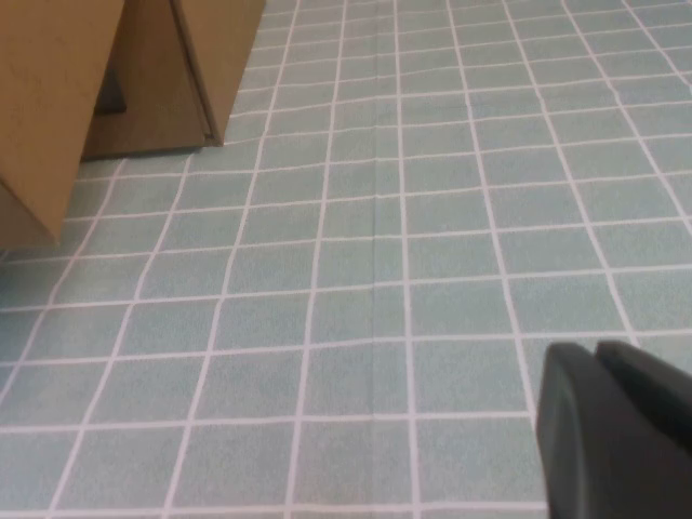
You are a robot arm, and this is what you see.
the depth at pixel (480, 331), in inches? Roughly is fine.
approx. 12 inches

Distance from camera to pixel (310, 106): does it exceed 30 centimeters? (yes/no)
yes

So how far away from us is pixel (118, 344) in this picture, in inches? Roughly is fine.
approx. 13 inches

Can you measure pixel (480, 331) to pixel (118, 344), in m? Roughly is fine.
approx. 0.18 meters

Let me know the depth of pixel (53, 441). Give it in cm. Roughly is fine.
approx. 29 centimeters

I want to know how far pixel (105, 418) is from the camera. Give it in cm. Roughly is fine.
approx. 29 centimeters

